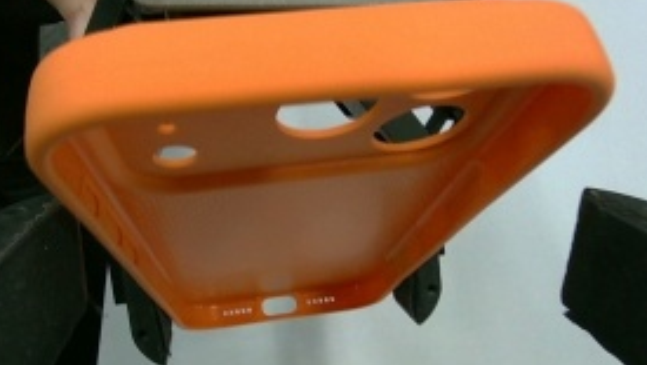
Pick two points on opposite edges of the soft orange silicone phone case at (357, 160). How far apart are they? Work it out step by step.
Real size ≈ 6.7 cm
Endpoints: (48, 185), (560, 144)
Size in the image = √((560 - 48)² + (185 - 144)²) = 514 px
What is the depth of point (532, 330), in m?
0.24
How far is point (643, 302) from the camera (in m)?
0.09
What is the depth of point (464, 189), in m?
0.09
